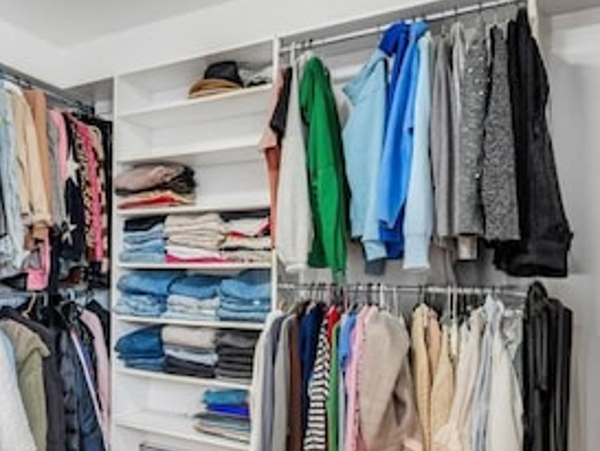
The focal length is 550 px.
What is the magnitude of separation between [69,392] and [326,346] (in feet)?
3.76

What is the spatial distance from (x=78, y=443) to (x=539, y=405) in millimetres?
1743

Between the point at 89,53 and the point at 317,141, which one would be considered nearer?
the point at 317,141

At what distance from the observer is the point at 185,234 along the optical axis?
7.85 feet

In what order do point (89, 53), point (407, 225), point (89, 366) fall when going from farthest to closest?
point (89, 53) → point (89, 366) → point (407, 225)

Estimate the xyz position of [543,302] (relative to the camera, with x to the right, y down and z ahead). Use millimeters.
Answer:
(660, 235, 1765)

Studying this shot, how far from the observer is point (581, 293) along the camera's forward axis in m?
2.11

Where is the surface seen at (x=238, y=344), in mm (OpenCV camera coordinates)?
(-282, 518, 2322)

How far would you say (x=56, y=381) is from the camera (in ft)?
6.86

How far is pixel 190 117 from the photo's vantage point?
8.56ft

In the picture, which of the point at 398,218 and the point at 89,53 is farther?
the point at 89,53

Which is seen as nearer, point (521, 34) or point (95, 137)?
point (521, 34)

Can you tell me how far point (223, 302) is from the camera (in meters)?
2.34

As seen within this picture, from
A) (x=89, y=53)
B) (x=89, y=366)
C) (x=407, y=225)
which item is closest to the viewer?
(x=407, y=225)

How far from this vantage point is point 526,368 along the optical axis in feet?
5.67

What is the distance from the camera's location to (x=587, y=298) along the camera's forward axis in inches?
82.7

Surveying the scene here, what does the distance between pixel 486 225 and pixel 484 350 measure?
0.38 metres

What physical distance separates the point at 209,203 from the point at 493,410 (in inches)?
52.0

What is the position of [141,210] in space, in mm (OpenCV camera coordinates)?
(-751, -69, 2464)

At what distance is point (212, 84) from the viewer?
95.3 inches

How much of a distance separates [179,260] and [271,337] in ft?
2.08

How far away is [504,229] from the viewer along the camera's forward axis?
5.74 feet

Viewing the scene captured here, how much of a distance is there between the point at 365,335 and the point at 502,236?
0.48 m
